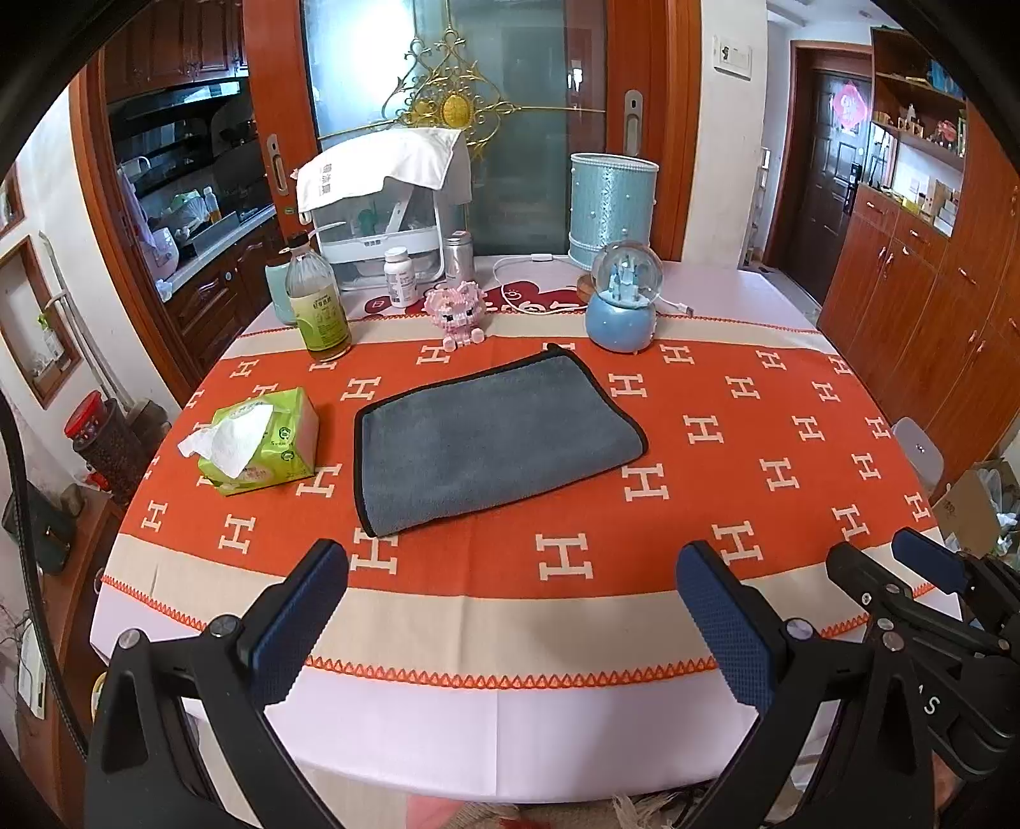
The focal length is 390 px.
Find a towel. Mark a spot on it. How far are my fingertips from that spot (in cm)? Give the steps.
Where the fingertips would meet: at (506, 534), depth ~ 13.1 cm
Towel: at (491, 440), depth ~ 40.5 cm
Ahead = object depth - fingertip depth = 40.5 - 13.1 = 27.4 cm
Right of the fingertips ~ -1.6 cm
Down from the fingertips ~ -2.6 cm
Straight-line distance = sqrt(ahead**2 + right**2 + down**2) = sqrt(27.4**2 + (-1.6)**2 + (-2.6)**2) = 27.6 cm
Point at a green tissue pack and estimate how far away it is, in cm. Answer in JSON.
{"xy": [268, 442], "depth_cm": 35.6}
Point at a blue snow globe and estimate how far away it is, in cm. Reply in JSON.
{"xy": [622, 300], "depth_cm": 48.7}
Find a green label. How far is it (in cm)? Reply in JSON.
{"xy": [317, 300], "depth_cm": 47.1}
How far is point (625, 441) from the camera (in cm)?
38.8
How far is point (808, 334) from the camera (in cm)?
57.1
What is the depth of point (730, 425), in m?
0.427
